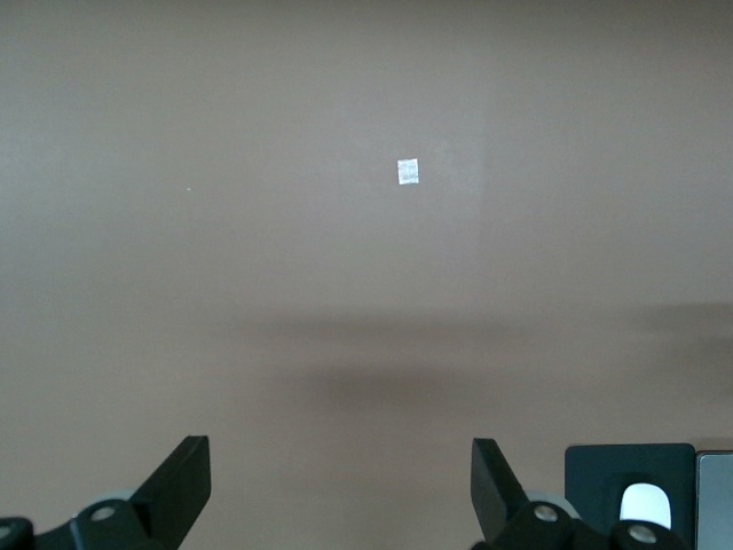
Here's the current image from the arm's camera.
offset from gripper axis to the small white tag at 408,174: Right by 2.2 inches, up by 6.2 inches.
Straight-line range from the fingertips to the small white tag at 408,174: 17.0 inches.
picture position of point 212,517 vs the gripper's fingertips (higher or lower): Lower.
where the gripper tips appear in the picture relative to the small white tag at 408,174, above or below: Below.
